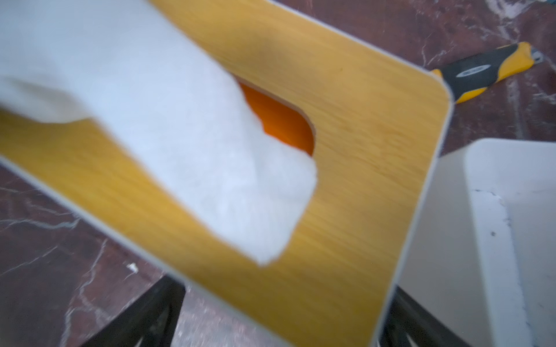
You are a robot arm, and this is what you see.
Q: how far left-right is the tissue @ (99, 59) relative to the hand
1: right by 4.7 cm 2: left by 4.7 cm
A: 2
Q: Could you estimate how far the tissue @ (99, 59) is from the camera?
1: 1.5 cm 2: 5.2 cm 3: 2.8 cm
A: 2
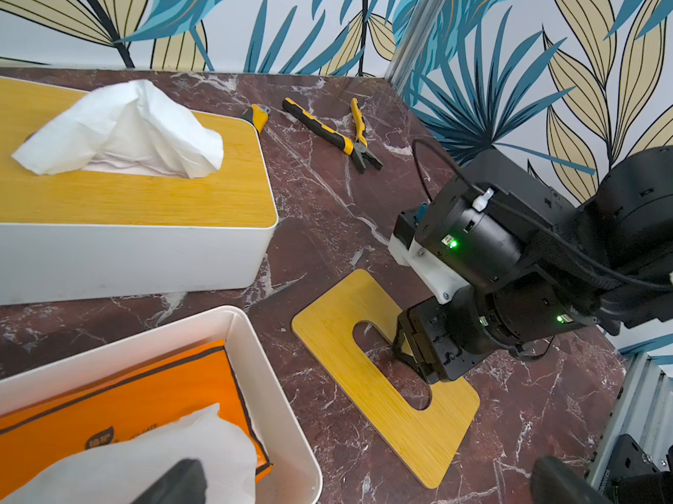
Q: how far left-right is the tissue paper @ (124, 131) relative to the hand
1: right by 15.8 cm 2: left by 15.8 cm
A: 2
Q: Could you estimate how far the white tissue box @ (288, 489) is from the camera?
1: 36.9 cm 2: 12.2 cm 3: 21.2 cm 4: 7.0 cm
A: 3
